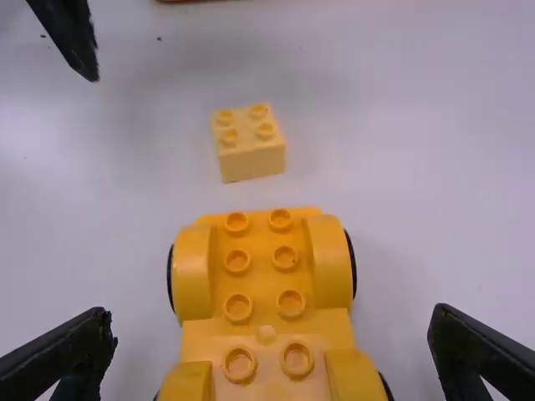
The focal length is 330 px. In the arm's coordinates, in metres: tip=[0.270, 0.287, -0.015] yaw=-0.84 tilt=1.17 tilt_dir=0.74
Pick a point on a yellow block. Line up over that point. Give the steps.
Yellow block: pixel (262, 284)
Going straight down, the gripper lands at: (271, 328)
Gap right in the image ≈ -0.002 m
Gap up in the image ≈ 0.015 m
Image right, in the arm's axes = (cos(yaw), sin(yaw)) = (cos(-0.84), sin(-0.84)) = (0.667, -0.745)
Image up, in the arm's axes = (-sin(yaw), cos(yaw)) = (0.745, 0.667)
Move = gap right × image right + gap up × image up = -0.002 × (0.667, -0.745) + 0.015 × (0.745, 0.667) = (0.010, 0.011) m
Goal = tip + move = (0.270, 0.287) + (0.010, 0.011) = (0.280, 0.298) m
Length of the move = √(0.010² + 0.011²) = 0.015 m
Lined up already (within 0.02 m)? 0.015 < 0.02, so yes
